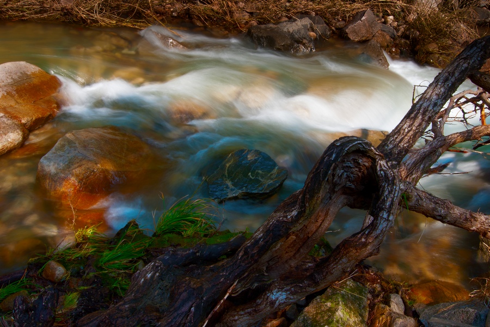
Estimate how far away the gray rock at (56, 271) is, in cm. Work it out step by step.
Endpoints: (44, 267), (66, 276)
True size ≈ 20.3 cm
Size in the image = √((66 − 44)² + (276 − 267)²) = 24 px
Focal length ≈ 380 px
Depth = focal length × true size / size in the image = 380 × 20.3 / 24 = 321.4 cm
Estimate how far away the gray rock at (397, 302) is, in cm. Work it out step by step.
Endpoints: (396, 293), (396, 312)
True size ≈ 16.0 cm
Size in the image = 312 − 293 = 19 px
Depth = focal length × true size / size in the image = 380 × 16.0 / 19 = 320.0 cm
